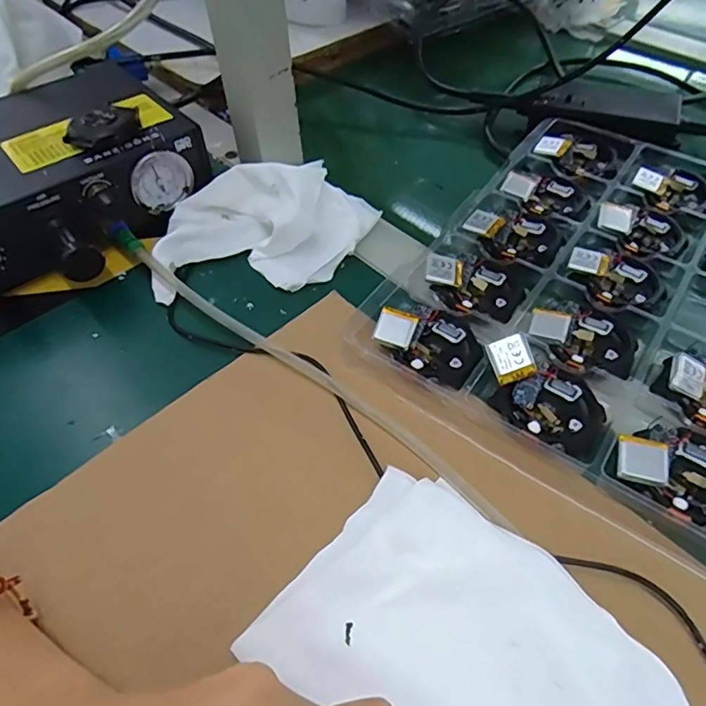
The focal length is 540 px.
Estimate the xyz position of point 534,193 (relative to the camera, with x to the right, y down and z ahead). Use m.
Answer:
(0.138, -0.121, 0.407)

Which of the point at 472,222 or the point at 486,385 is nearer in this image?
the point at 486,385

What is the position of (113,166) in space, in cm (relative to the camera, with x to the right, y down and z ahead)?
(-15.7, -12.2, 35.2)

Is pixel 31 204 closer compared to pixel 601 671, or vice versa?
pixel 601 671

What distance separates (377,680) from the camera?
0.21 m

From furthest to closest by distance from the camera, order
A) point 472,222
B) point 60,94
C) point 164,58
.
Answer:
point 164,58
point 60,94
point 472,222

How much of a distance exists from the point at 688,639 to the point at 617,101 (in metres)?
0.41

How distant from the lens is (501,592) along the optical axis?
224mm

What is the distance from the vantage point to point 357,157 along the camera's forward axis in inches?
25.95

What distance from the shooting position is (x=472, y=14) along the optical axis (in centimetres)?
59.9

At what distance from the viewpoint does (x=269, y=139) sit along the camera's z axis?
0.41 metres

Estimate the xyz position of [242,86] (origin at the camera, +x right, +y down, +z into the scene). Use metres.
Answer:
(-0.079, -0.191, 0.385)

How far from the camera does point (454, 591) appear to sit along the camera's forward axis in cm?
22.6

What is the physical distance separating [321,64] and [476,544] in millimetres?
516

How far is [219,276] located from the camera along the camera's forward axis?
0.36 m

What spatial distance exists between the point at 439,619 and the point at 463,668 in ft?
0.06

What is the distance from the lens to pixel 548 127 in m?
0.45

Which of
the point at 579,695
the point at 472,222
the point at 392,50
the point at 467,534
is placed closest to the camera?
the point at 579,695

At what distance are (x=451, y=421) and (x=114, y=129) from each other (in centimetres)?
28.8

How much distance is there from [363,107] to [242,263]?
1.190 ft

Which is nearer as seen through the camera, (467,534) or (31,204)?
(467,534)

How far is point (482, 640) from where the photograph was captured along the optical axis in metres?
0.22

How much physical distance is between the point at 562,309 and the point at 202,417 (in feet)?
0.72
